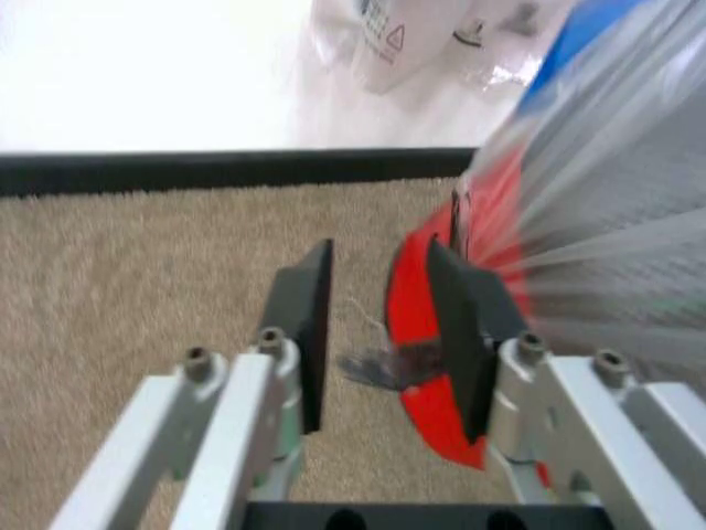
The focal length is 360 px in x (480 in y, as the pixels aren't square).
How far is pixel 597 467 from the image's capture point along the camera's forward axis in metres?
0.062

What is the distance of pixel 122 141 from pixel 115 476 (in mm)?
431

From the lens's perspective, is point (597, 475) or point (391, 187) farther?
point (391, 187)

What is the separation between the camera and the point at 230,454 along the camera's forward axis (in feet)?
0.202

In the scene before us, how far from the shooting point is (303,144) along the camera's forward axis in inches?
18.81

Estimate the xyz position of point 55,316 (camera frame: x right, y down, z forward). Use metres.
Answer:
(-0.316, 0.040, 0.376)

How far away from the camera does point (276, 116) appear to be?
437 mm

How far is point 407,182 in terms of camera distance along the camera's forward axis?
0.584 meters

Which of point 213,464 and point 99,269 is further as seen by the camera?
point 99,269

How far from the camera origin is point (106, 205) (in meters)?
0.434

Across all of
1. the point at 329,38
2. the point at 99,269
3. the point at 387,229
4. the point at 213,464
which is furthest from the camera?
the point at 387,229

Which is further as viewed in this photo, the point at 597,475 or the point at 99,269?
the point at 99,269

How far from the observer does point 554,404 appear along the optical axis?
0.075 meters

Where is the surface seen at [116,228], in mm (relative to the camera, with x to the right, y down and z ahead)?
(-286, -34, 428)

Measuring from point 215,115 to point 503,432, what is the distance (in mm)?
412

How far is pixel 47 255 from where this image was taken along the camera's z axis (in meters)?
0.397

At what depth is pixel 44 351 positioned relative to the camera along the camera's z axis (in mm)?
361

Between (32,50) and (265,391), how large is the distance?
398 millimetres

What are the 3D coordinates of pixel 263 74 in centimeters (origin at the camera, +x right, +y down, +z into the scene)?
(-9.9, -15.8, 39.3)

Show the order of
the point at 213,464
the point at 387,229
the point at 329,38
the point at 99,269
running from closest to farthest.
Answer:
the point at 213,464 < the point at 329,38 < the point at 99,269 < the point at 387,229

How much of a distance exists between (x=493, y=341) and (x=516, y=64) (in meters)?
0.398

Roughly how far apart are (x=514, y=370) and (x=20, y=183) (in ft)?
1.740

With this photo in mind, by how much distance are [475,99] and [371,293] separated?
250 millimetres
